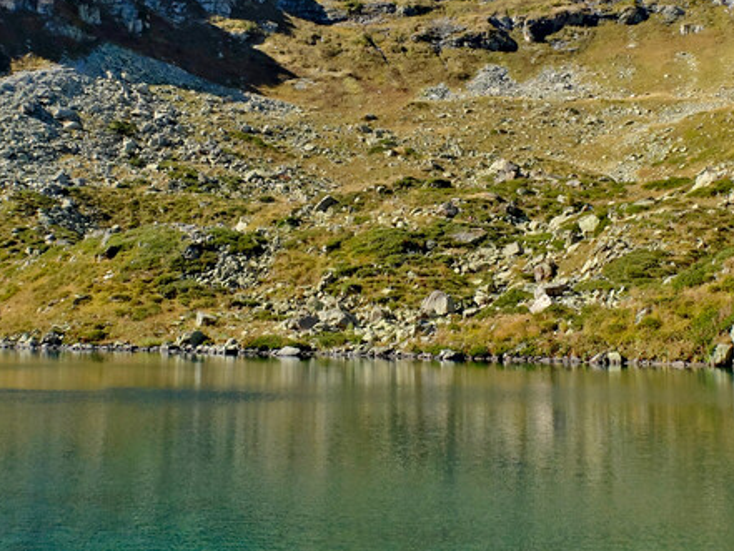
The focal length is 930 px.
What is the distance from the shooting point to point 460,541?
19.6 meters

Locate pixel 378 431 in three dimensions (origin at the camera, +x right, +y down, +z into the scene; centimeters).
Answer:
(40, 530, 3265)

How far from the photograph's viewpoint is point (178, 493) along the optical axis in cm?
2376

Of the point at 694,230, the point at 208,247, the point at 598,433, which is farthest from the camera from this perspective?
the point at 208,247

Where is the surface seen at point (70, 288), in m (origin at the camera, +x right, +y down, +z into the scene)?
(-24.28, 1.00, 76.97)

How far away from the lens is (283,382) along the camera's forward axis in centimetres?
4898

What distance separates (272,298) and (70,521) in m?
51.2

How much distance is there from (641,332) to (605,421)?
24.0m

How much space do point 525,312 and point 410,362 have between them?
908 centimetres

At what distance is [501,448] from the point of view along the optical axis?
29593 mm

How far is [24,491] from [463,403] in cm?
2074

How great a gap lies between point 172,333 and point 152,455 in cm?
4190

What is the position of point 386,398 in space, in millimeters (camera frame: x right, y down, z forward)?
(879, 5336, 41673)

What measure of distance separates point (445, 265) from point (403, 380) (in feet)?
79.7

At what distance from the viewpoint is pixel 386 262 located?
239ft

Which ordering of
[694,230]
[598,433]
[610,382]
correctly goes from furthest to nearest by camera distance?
[694,230]
[610,382]
[598,433]

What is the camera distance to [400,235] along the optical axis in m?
76.3

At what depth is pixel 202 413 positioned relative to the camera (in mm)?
37031

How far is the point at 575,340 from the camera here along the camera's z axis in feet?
194

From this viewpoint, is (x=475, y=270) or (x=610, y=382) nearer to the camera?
(x=610, y=382)

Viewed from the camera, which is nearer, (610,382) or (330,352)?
(610,382)

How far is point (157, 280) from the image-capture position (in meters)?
75.5

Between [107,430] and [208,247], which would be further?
[208,247]
